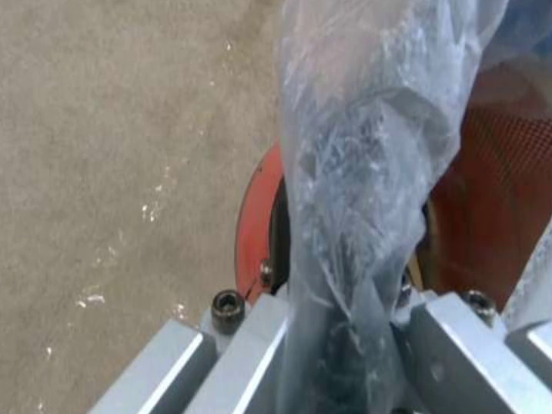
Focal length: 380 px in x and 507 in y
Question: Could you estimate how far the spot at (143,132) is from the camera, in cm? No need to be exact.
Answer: I'd estimate 57 cm.

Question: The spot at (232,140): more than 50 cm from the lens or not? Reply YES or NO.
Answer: YES.

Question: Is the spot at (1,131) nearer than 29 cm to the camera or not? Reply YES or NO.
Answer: NO.

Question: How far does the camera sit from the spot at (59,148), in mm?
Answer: Estimated at 526 mm.

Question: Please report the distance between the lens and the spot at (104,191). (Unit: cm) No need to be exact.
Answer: I'd say 52 cm.

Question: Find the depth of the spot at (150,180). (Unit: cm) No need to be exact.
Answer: Approximately 54 cm.

